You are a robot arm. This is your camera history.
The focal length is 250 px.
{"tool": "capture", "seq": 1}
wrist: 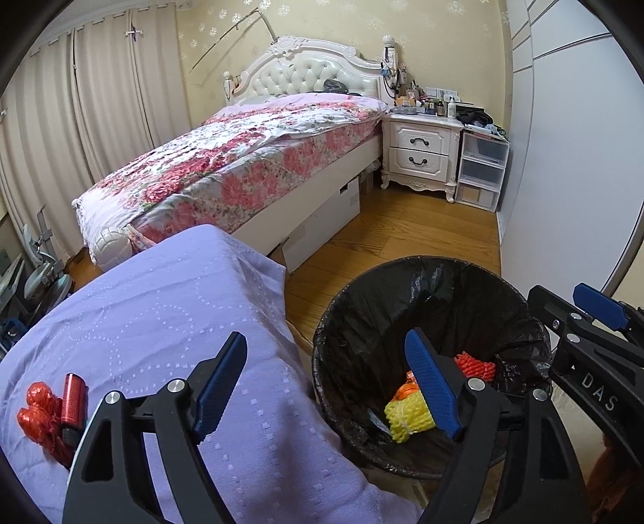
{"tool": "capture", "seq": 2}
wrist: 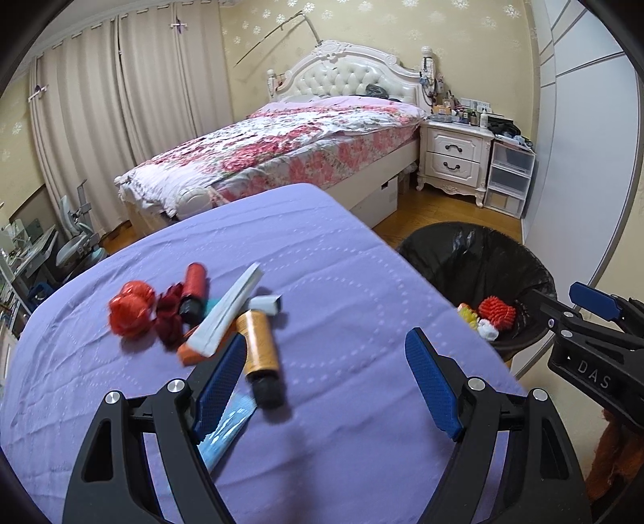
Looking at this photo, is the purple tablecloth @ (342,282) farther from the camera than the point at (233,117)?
No.

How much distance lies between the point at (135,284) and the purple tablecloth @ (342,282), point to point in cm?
22.7 centimeters.

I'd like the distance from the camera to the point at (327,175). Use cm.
91.6 centimeters.

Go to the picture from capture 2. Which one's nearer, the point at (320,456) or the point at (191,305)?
The point at (320,456).

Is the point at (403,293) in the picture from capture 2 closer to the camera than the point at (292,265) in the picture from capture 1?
Yes.

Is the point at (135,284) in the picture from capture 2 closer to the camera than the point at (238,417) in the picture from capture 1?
No.

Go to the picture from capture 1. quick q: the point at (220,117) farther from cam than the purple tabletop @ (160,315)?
Yes.

